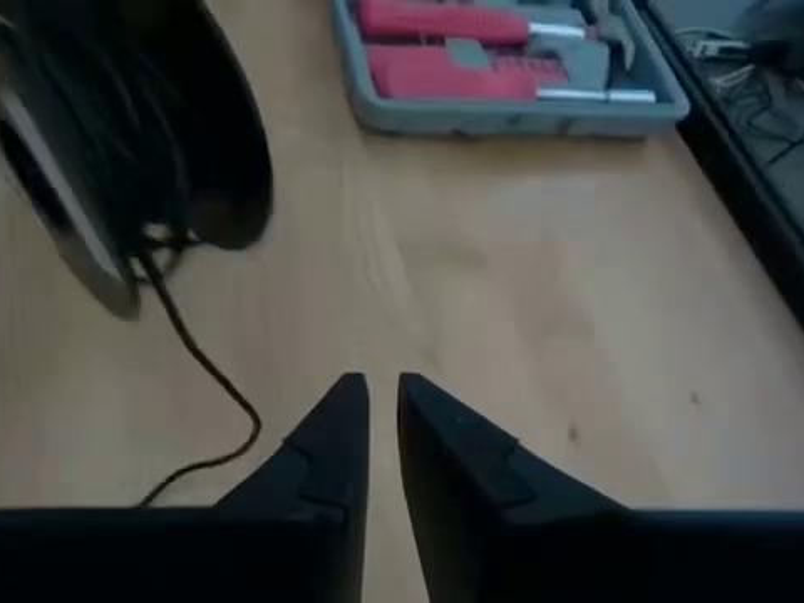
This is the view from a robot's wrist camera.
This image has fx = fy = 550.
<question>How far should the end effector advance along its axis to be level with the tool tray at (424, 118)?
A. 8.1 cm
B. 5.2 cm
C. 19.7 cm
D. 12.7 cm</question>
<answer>C</answer>
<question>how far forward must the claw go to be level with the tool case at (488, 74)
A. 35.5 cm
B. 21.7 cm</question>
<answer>B</answer>
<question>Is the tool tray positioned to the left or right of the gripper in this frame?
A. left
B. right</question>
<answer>B</answer>
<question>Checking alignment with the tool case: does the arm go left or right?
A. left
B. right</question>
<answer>B</answer>
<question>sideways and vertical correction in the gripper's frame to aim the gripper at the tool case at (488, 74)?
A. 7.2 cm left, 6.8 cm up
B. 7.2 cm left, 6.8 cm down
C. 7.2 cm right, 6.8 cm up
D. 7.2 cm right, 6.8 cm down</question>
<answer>C</answer>
